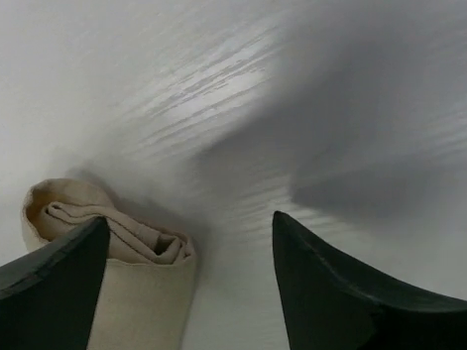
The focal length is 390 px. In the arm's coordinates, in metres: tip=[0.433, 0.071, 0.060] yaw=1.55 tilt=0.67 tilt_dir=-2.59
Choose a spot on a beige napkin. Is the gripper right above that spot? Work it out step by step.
Beige napkin: pixel (149, 275)
Where the gripper would land: (214, 199)
Error right in the image ~ -0.020 m
Error up in the image ~ -0.027 m
Image right, in the arm's axes = (cos(yaw), sin(yaw)) = (cos(1.55), sin(1.55)) = (0.021, 1.000)
Image up, in the arm's axes = (-sin(yaw), cos(yaw)) = (-1.000, 0.021)
Move = error right * image right + error up * image up = -0.020 * (0.021, 1.000) + (-0.027) * (-1.000, 0.021) = (0.027, -0.021) m
Target = tip + move = (0.433, 0.071) + (0.027, -0.021) = (0.460, 0.050) m
Distance to move = sqrt(0.027**2 + (-0.021)**2) = 0.034 m
Lined up (within 0.02 m)? 0.034 >= 0.02, so no
